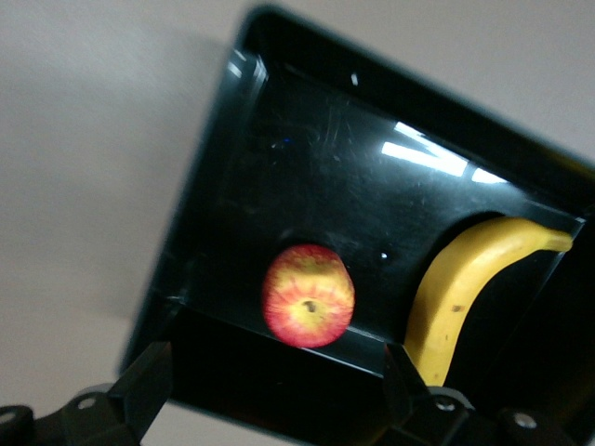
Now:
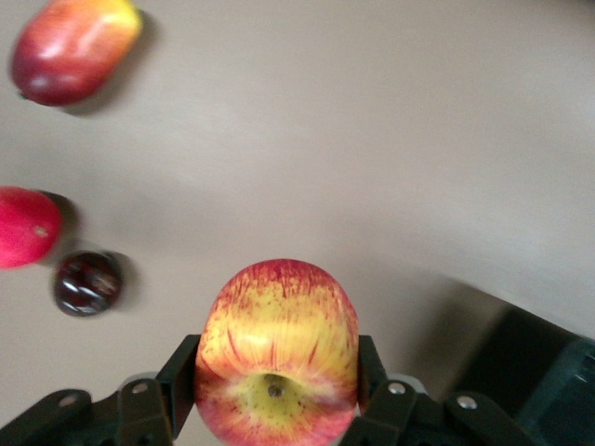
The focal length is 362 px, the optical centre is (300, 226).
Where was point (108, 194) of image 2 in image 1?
out of view
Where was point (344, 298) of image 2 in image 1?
moved
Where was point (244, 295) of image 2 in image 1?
moved
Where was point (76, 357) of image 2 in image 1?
out of view
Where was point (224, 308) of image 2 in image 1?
moved
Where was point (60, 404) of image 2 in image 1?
on the gripper
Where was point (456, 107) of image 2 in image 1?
out of view
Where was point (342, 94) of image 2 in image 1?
out of view
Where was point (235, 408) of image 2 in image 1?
moved
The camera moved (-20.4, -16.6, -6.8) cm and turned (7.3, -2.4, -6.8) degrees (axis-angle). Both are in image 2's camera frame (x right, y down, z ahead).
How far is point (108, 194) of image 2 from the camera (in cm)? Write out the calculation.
Match in image 1: out of view, so can't triangulate
Depth by eye ≈ 35.3 cm
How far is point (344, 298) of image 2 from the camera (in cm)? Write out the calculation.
Match in image 1: it moved, so can't triangulate
Depth by eye ≈ 14.6 cm
